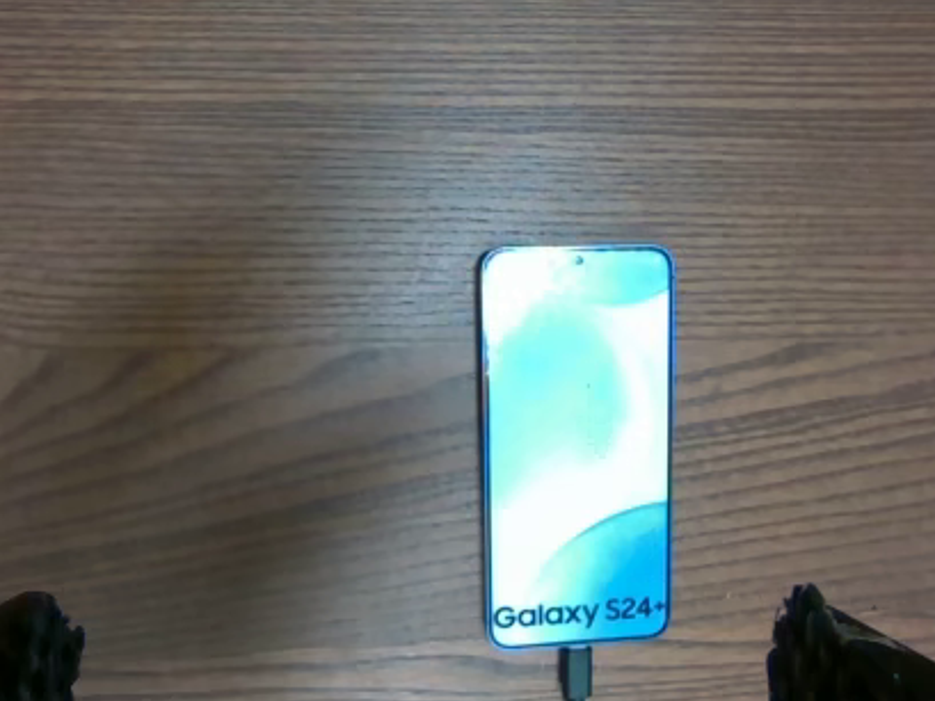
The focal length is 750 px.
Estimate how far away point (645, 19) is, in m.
0.287
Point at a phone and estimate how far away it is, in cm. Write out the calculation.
Location: (574, 300)
Edge pixels: (577, 247), (577, 642)
Apparent size = 642 - 247 = 395 px
Real size: about 15.7 cm
Distance = focal length * real size / apparent size = 750 * 15.7 / 395 = 29.8 cm
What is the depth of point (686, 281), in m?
0.299
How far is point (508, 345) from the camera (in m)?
0.283
